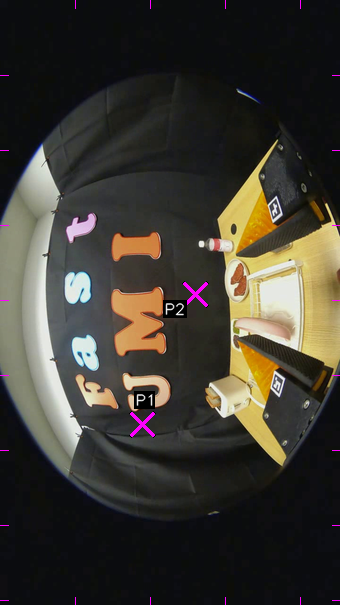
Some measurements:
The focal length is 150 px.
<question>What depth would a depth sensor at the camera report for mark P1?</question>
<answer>0.706 m</answer>
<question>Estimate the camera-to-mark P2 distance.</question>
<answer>0.784 m</answer>
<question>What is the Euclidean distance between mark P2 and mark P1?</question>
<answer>0.891 m</answer>
